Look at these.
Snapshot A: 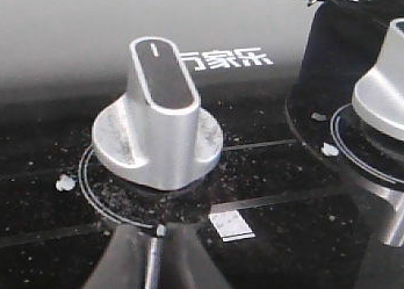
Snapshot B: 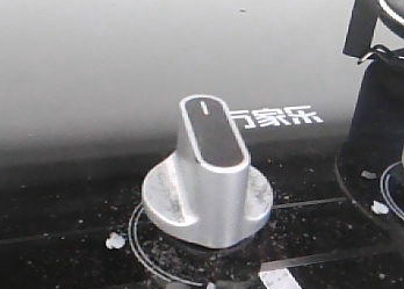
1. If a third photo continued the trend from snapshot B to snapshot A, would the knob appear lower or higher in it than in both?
higher
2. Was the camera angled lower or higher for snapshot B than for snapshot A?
higher
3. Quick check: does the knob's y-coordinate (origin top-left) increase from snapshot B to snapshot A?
no
